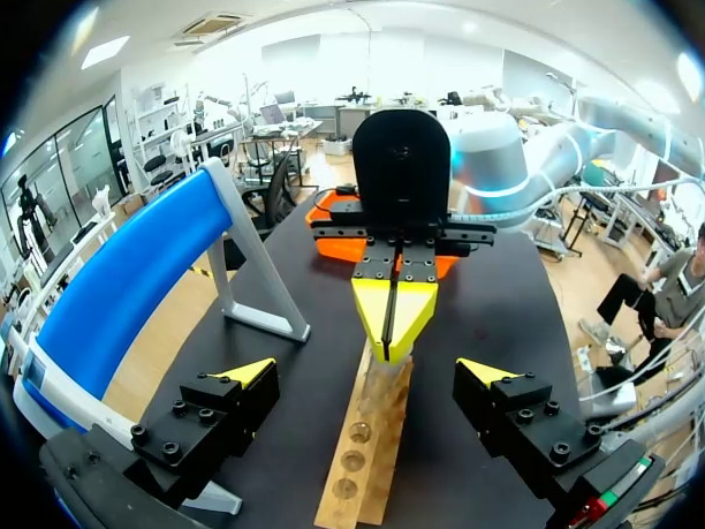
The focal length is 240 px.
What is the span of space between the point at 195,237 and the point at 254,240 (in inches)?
2.93

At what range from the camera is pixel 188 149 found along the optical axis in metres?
2.036

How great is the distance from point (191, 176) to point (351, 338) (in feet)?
1.006

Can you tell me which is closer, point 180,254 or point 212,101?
point 180,254

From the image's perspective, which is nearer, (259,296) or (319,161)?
(259,296)

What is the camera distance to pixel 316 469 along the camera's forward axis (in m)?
0.215

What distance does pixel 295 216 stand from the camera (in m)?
0.635

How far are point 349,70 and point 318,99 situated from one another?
3.166 feet

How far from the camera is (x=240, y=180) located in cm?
258.9

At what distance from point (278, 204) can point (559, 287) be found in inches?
82.24

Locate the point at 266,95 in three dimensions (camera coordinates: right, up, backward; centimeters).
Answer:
(-116.2, 225.3, -253.2)

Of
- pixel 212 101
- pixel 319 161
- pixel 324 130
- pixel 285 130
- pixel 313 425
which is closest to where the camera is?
pixel 313 425

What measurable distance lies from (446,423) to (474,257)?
37.4 cm

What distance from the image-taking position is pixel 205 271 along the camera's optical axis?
5.211 feet

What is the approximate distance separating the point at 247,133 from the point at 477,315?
2810 mm

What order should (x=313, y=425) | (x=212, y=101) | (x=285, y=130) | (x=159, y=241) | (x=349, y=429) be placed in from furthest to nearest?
(x=212, y=101) > (x=285, y=130) > (x=313, y=425) > (x=349, y=429) > (x=159, y=241)

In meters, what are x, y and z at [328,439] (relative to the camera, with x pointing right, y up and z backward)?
(-0.032, -0.217, -0.247)

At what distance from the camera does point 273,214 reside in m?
1.012

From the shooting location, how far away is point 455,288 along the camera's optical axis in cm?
43.9

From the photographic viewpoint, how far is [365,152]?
15.1 centimetres

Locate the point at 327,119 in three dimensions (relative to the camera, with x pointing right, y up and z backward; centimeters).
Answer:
(-56.1, 312.2, -458.0)

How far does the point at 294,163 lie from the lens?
2.626 m

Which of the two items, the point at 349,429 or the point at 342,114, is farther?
the point at 342,114
